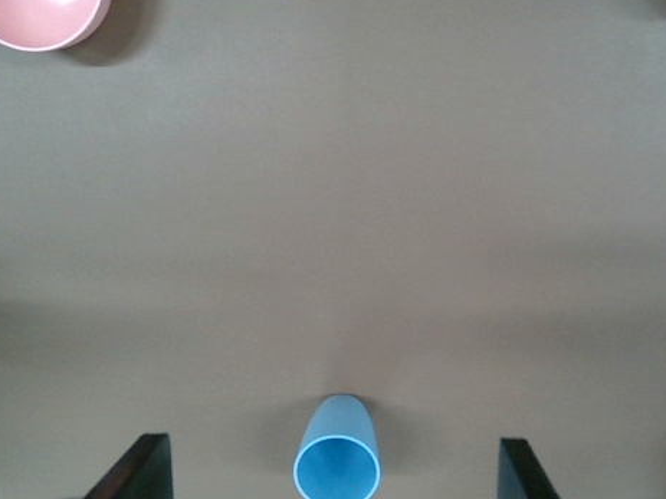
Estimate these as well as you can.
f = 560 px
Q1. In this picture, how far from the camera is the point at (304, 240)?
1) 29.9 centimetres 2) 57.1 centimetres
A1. 2) 57.1 centimetres

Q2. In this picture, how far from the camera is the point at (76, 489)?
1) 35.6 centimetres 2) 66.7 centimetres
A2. 2) 66.7 centimetres

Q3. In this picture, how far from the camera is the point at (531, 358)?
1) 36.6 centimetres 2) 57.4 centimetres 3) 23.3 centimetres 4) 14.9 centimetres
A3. 2) 57.4 centimetres

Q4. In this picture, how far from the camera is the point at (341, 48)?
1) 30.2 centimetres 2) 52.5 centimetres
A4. 2) 52.5 centimetres

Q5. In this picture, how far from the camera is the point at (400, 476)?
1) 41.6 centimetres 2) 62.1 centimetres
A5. 2) 62.1 centimetres

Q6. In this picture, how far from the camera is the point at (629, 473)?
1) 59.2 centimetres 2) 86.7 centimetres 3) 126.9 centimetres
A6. 1) 59.2 centimetres

